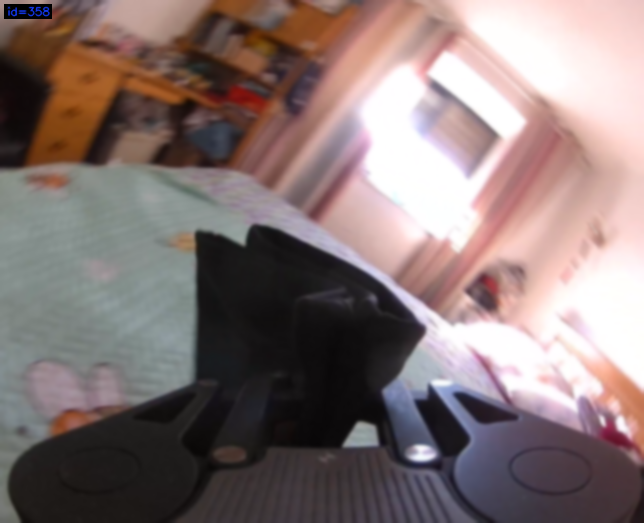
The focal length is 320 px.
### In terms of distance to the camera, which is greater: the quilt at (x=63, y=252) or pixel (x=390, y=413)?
The quilt at (x=63, y=252)

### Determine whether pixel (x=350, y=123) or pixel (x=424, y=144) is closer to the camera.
Pixel (x=350, y=123)

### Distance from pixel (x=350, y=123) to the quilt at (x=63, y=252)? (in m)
2.22 metres

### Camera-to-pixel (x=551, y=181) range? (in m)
2.21 metres

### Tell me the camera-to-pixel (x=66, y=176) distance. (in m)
0.46 metres

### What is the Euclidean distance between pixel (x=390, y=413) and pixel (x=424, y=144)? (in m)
3.07 metres

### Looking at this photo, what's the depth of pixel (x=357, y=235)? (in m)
2.53 metres

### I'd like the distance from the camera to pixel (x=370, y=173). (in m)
2.53 metres

